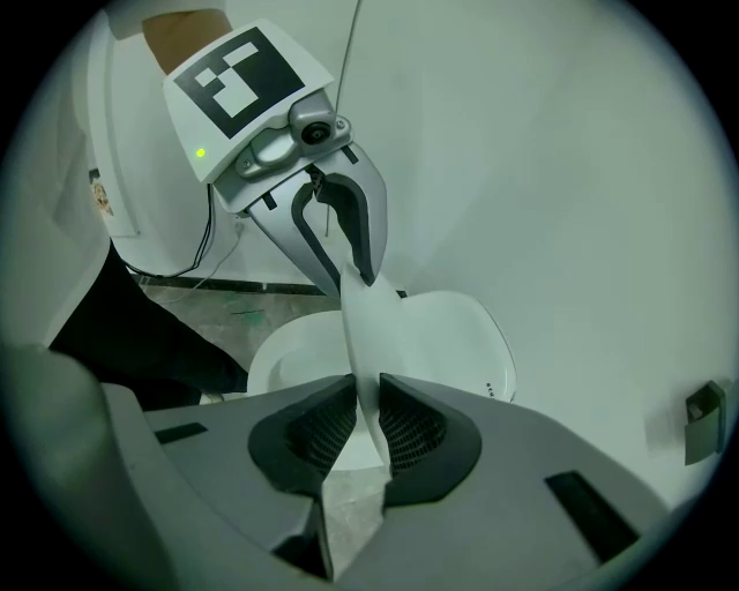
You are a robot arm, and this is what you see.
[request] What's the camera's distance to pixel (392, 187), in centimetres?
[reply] 55.7cm
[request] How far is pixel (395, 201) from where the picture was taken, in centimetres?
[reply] 60.6cm
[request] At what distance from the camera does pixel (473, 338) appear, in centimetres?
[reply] 38.6cm
